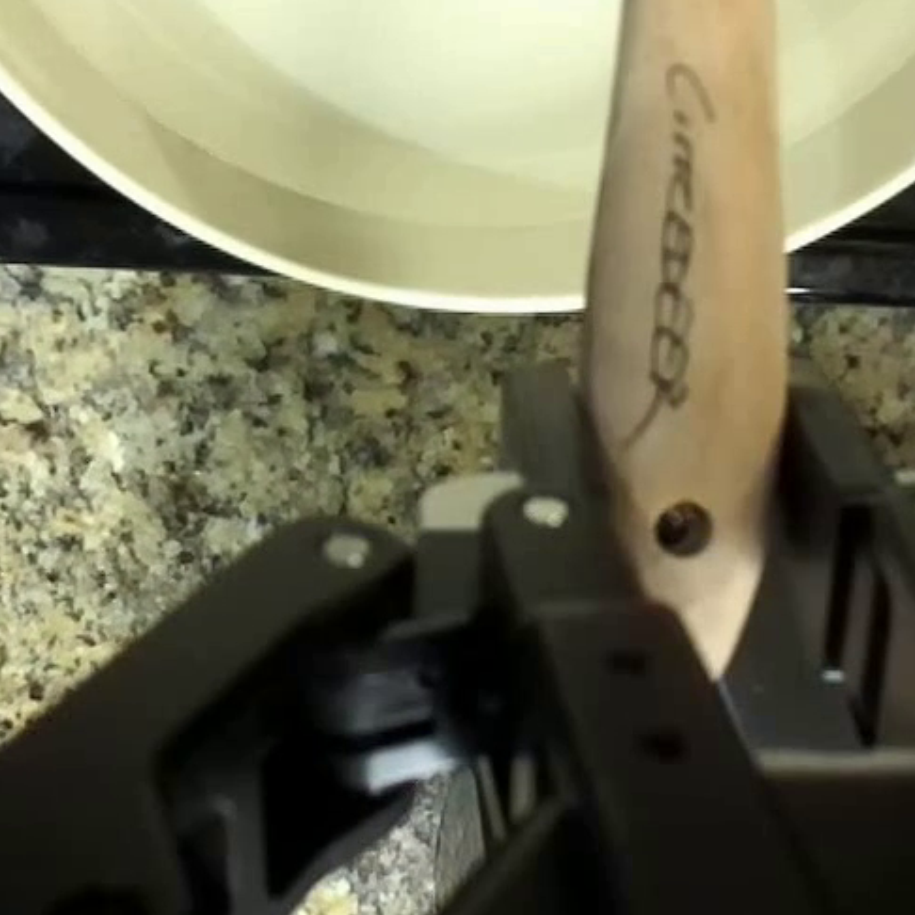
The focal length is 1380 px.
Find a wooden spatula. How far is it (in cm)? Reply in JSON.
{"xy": [690, 226], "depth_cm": 16.1}
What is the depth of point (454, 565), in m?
0.126
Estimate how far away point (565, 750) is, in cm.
8.9
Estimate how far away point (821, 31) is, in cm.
33.4
